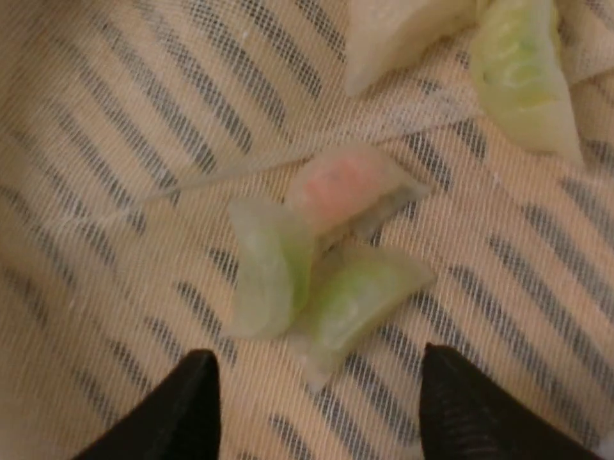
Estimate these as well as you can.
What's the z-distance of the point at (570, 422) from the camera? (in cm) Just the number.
16.2
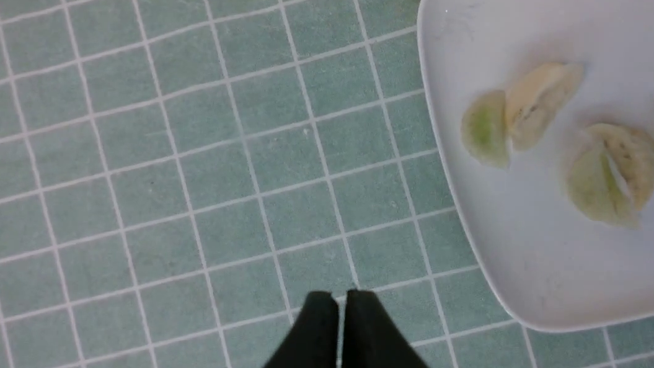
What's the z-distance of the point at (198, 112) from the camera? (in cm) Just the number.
37.3
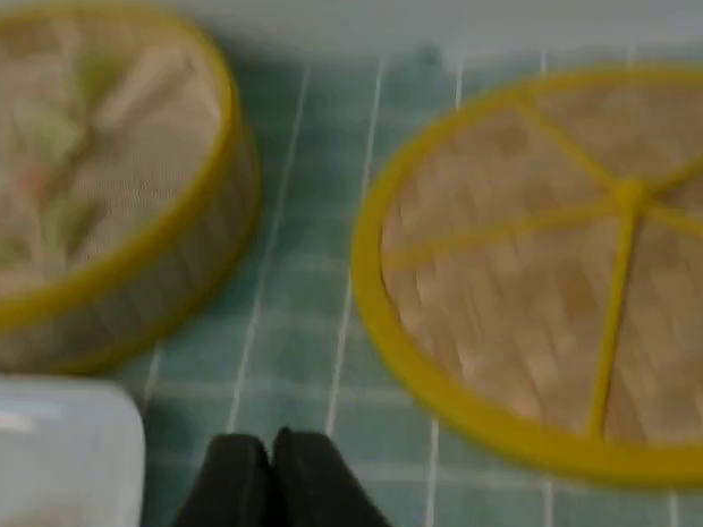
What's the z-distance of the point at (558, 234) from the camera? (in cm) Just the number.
48.8
